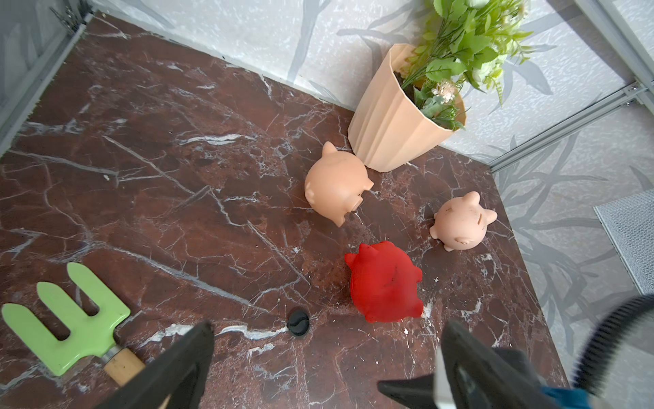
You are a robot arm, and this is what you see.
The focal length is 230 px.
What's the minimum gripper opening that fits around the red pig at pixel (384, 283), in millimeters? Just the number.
115
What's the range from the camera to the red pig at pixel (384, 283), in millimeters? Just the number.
332
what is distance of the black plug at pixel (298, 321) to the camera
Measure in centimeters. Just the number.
34.5
